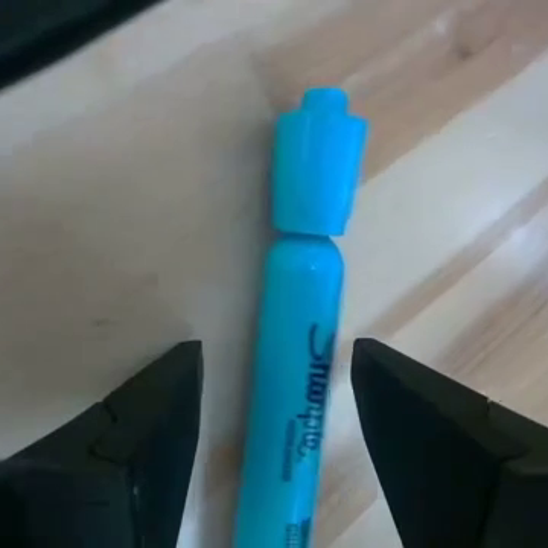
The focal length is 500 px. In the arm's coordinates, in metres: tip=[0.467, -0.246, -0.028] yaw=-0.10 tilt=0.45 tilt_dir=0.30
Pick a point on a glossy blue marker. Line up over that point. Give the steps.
Glossy blue marker: pixel (300, 335)
Spot straight below the gripper: (280, 364)
Offset right in the picture ≈ -0.003 m
Offset up in the picture ≈ 0.011 m
Picture right, in the arm's axes = (cos(yaw), sin(yaw)) = (cos(-0.10), sin(-0.10)) = (0.995, -0.100)
Picture up, in the arm's axes = (-sin(yaw), cos(yaw)) = (0.100, 0.995)
Move = offset right × picture right + offset up × picture up = -0.003 × (0.995, -0.100) + 0.011 × (0.100, 0.995) = (-0.002, 0.011) m
Target = tip + move = (0.467, -0.246) + (-0.002, 0.011) = (0.465, -0.235) m
Distance to move = √((-0.002)² + 0.011²) = 0.011 m
Lined up to begin with (within 0.02 m)? 0.011 < 0.02, so yes
